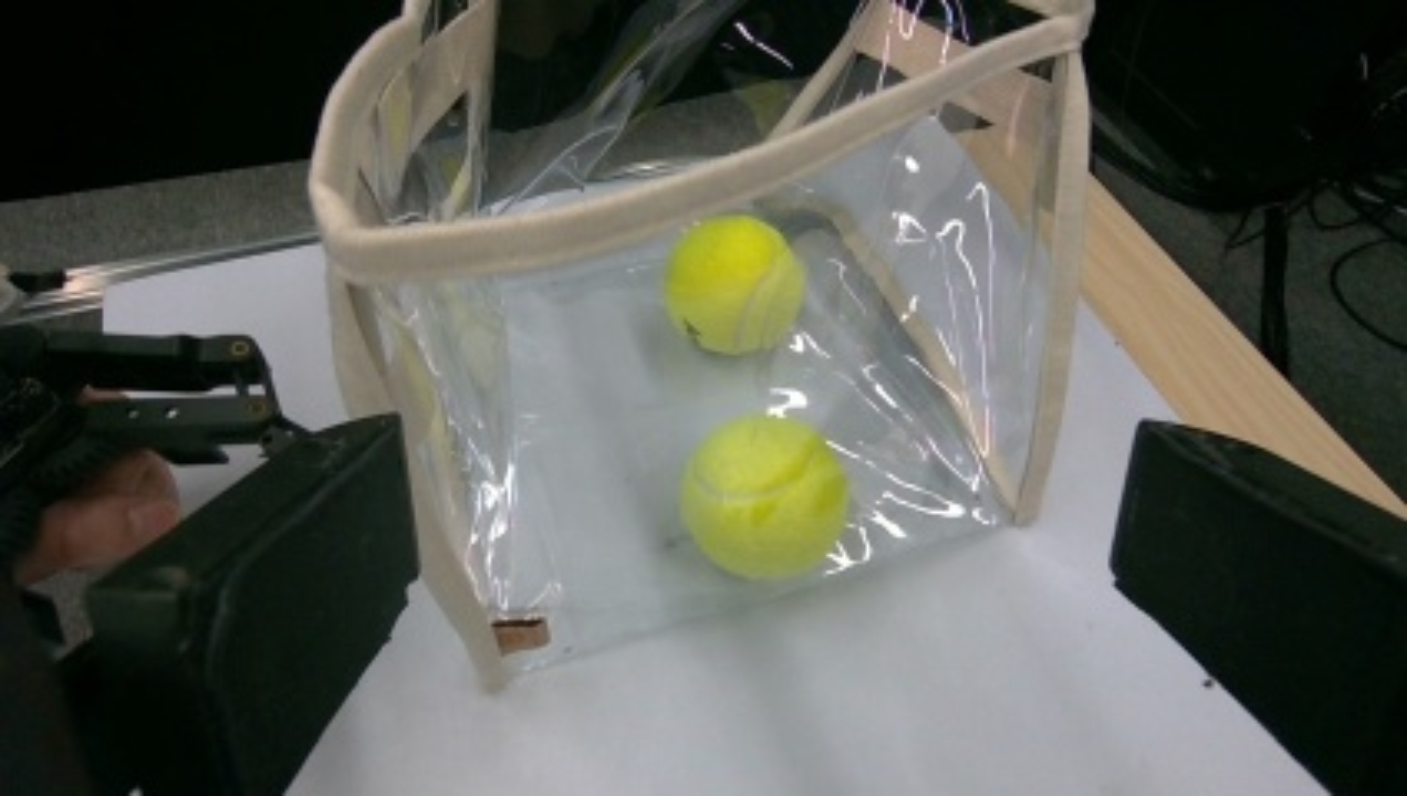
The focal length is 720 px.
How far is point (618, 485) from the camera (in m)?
0.331
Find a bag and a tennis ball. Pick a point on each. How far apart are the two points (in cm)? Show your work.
Bag: at (900, 157), depth ~ 45.8 cm
Tennis ball: at (764, 489), depth ~ 26.8 cm
Offset in the image plane ~ 21.3 cm
Depth offset = 45.8 - 26.8 = 19.0 cm
Distance = sqrt(offset in the image plane**2 + depth offset**2) = sqrt(21.3**2 + 19.0**2) = 28.5 cm
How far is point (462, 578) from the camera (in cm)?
20.4
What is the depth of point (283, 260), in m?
0.385
